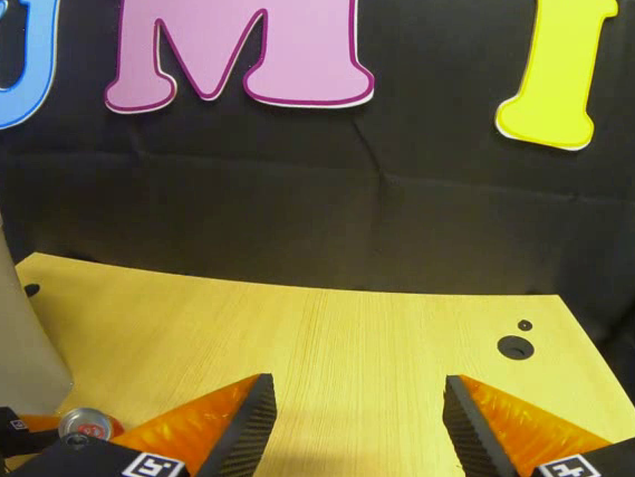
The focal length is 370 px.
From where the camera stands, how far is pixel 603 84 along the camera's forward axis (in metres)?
0.288

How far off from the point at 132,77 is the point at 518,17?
1.490 feet

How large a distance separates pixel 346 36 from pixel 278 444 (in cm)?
47.6

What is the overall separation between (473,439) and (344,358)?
337 millimetres

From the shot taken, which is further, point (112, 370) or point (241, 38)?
point (112, 370)

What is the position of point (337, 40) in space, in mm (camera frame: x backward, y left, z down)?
(-313, -15, -232)

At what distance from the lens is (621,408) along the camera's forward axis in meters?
0.270

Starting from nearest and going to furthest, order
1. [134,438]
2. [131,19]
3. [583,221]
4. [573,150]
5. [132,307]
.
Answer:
[134,438] → [131,19] → [573,150] → [583,221] → [132,307]

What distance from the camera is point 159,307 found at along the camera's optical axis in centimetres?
49.8

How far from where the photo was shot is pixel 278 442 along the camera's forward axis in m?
0.300

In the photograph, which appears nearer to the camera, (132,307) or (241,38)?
(241,38)

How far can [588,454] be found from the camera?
0.182 feet

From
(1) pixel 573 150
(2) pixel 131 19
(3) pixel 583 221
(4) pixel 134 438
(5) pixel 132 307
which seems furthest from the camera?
(5) pixel 132 307

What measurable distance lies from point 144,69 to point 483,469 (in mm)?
480

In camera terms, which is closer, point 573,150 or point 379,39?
point 379,39

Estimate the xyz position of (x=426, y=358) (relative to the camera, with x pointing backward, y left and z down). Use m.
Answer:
(-0.409, -0.136, 0.173)

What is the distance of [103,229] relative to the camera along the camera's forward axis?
1.676ft

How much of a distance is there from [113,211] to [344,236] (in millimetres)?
358

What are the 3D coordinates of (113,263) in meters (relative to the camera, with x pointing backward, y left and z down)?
(-0.566, 0.374, 0.049)

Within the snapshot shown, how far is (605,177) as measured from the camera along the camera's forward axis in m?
0.360

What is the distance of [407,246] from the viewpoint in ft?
1.542

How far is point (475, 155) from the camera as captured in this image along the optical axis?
0.377m

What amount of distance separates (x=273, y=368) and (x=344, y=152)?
0.301m
